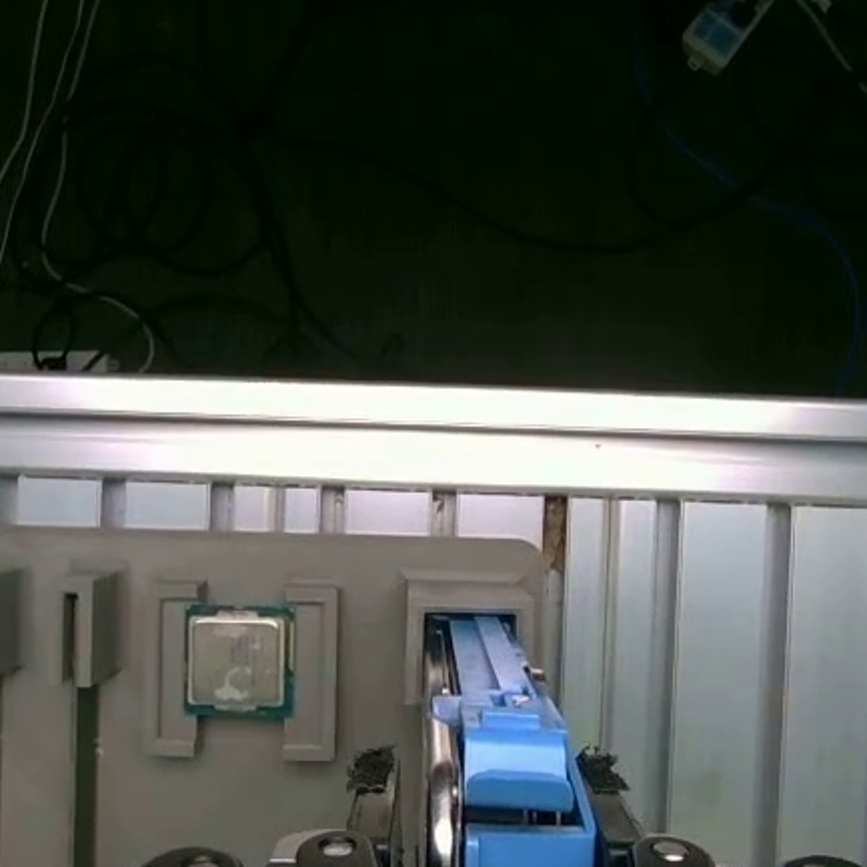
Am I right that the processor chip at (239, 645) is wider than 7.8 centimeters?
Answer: no
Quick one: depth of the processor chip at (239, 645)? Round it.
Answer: 0.26 meters.
